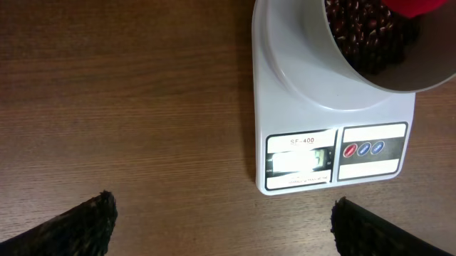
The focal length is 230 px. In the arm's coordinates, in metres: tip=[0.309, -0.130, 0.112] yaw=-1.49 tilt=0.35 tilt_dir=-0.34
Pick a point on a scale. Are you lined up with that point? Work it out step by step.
Scale: pixel (333, 123)
Going straight down, the gripper lands at: (207, 146)
Gap right in the picture ≈ 0.111 m
Gap up in the picture ≈ 0.024 m
Picture right, in the arm's axes = (cos(yaw), sin(yaw)) = (cos(-1.49), sin(-1.49)) = (0.081, -0.997)
Picture up, in the arm's axes = (-sin(yaw), cos(yaw)) = (0.997, 0.081)
Move = gap right * picture right + gap up * picture up = 0.111 * (0.081, -0.997) + 0.024 * (0.997, 0.081) = (0.033, -0.109) m
New position = tip + move = (0.309, -0.130) + (0.033, -0.109) = (0.342, -0.239) m
Distance to move = sqrt(0.033^2 + (-0.109)^2) = 0.114 m
Lined up (within 0.02 m)? 0.114 >= 0.02, so no
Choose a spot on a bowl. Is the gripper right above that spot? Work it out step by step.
Bowl: pixel (426, 70)
Going straight down, the gripper lands at: (207, 146)
Gap right in the picture ≈ 0.148 m
Gap up in the picture ≈ 0.067 m
Picture right, in the arm's axes = (cos(yaw), sin(yaw)) = (cos(-1.49), sin(-1.49)) = (0.081, -0.997)
Picture up, in the arm's axes = (-sin(yaw), cos(yaw)) = (0.997, 0.081)
Move = gap right * picture right + gap up * picture up = 0.148 * (0.081, -0.997) + 0.067 * (0.997, 0.081) = (0.079, -0.142) m
New position = tip + move = (0.309, -0.130) + (0.079, -0.142) = (0.388, -0.272) m
Distance to move = sqrt(0.079^2 + (-0.142)^2) = 0.162 m
Lined up (within 0.02 m)? 0.162 >= 0.02, so no
